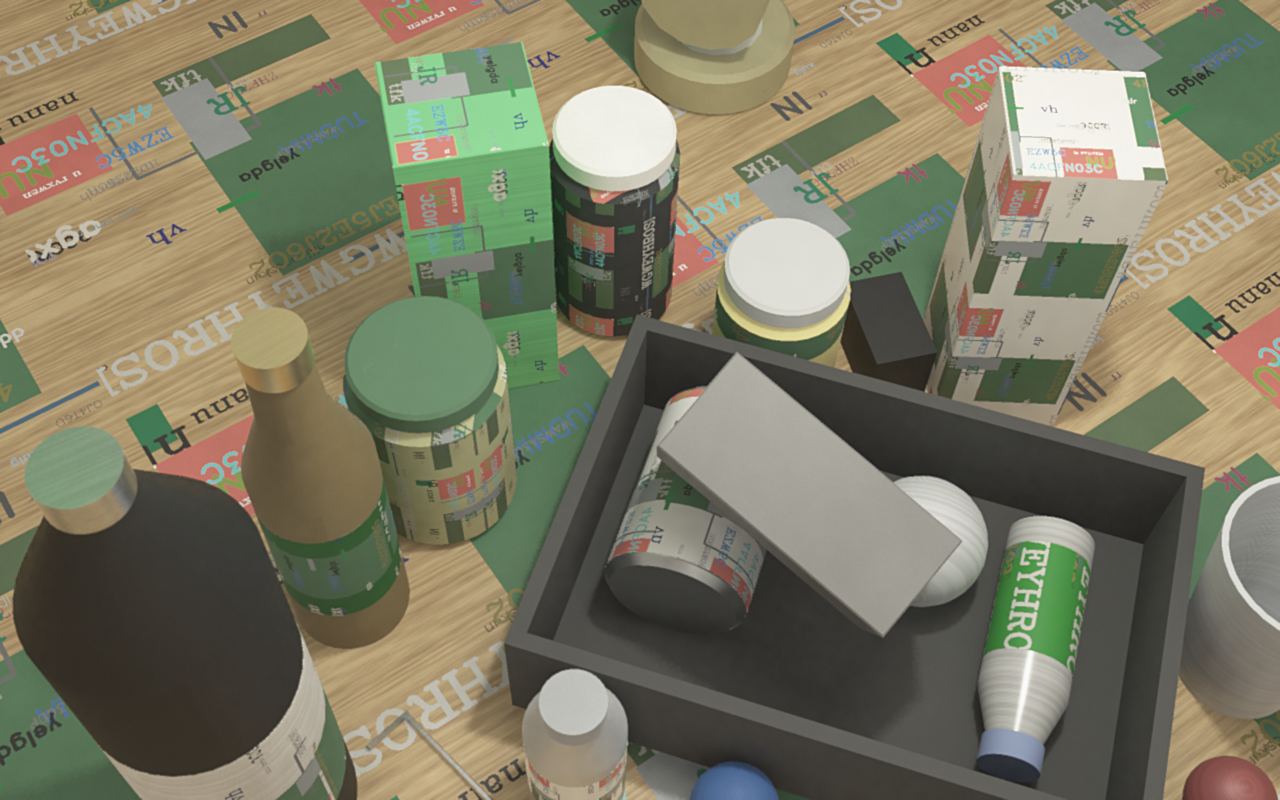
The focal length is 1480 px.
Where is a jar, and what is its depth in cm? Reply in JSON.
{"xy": [434, 415], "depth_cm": 69.3}
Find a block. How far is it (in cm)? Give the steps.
Location: (807, 497)
Edge pixels: (694, 402), (919, 591)
Apparent size = √((919 - 694)² + (591 - 402)²) = 294 px
True size ≈ 12.9 cm
Depth = focal length · true size / apparent size = 1480 · 12.9 / 294 = 64.9 cm
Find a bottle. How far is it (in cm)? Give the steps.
Location: (317, 489)
Edge pixels: (249, 498), (377, 456)
Apparent size = √((377 - 249)² + (498 - 456)²) = 135 px
True size ≈ 5.8 cm
Depth = focal length · true size / apparent size = 1480 · 5.8 / 135 = 63.6 cm
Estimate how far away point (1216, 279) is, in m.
0.91
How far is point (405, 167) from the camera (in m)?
0.68
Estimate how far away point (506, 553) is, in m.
0.79
